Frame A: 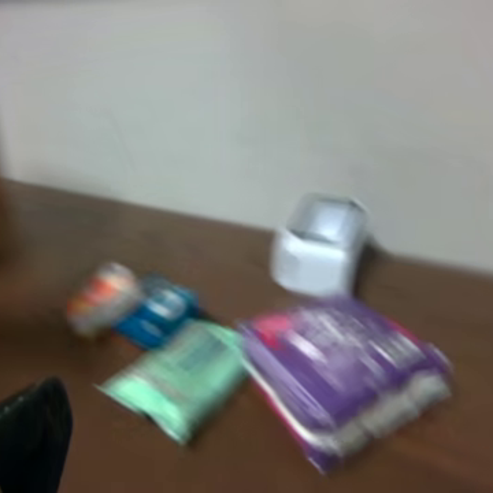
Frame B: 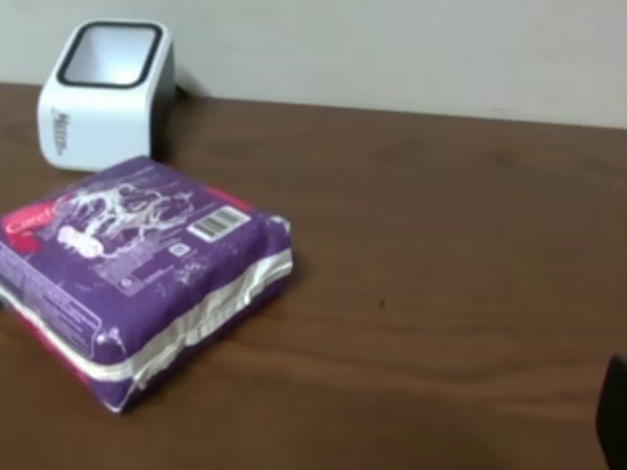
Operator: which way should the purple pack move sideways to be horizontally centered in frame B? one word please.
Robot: right
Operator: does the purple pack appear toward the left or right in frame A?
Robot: right
